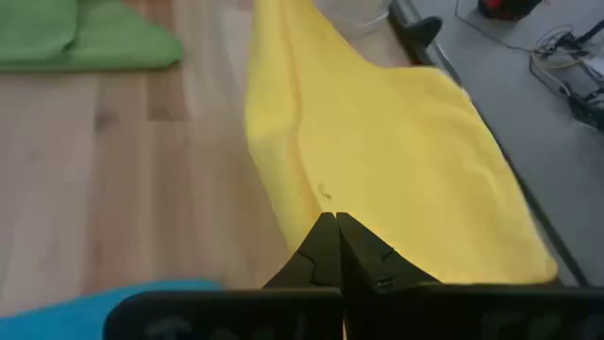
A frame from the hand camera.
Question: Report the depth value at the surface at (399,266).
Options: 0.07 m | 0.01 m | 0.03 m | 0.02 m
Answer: 0.07 m

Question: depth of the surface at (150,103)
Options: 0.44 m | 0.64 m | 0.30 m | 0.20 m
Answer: 0.30 m

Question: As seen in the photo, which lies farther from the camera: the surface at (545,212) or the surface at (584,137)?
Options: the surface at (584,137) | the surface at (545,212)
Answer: the surface at (584,137)

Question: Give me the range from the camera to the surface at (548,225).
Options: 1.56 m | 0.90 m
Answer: 1.56 m

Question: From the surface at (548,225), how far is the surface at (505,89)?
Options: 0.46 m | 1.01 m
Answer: 1.01 m

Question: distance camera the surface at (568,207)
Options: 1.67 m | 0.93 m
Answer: 1.67 m

